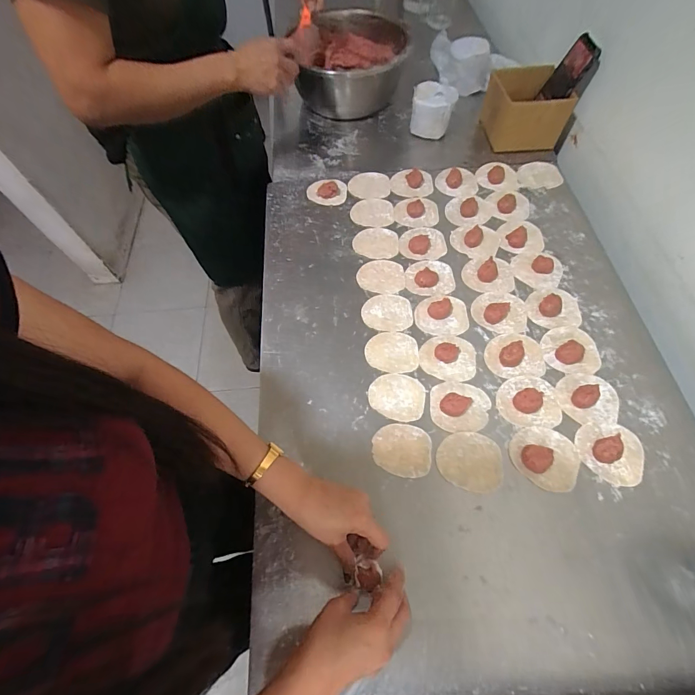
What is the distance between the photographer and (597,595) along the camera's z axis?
1.365 ft

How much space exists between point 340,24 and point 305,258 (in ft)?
1.763

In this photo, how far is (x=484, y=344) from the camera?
56.3cm

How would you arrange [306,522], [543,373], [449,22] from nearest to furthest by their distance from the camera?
[306,522], [543,373], [449,22]

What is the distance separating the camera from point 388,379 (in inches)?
21.24

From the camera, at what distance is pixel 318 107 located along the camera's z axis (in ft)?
2.668

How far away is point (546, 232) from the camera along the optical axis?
66.5 cm

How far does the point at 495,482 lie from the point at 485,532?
0.201ft

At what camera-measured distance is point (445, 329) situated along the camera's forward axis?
0.578m

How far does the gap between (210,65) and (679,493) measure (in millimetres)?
861

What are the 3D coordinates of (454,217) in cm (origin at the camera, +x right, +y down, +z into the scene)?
(19.9, -24.2, 68.3)

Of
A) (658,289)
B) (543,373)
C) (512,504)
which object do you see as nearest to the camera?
(512,504)

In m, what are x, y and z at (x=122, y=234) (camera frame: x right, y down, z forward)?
(-0.931, -0.468, 1.516)

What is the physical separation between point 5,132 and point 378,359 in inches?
59.51

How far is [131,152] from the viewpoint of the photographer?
0.729m

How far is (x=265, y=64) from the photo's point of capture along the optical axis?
567 millimetres

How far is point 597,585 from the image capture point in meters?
0.421

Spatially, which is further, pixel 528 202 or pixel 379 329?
pixel 528 202

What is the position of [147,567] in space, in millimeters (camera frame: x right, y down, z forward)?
(-111, 122, 202)

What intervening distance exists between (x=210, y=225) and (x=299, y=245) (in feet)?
1.131

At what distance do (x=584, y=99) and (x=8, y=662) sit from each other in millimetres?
1010

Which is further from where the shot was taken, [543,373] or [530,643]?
[543,373]

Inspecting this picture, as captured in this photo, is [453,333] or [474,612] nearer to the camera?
[474,612]
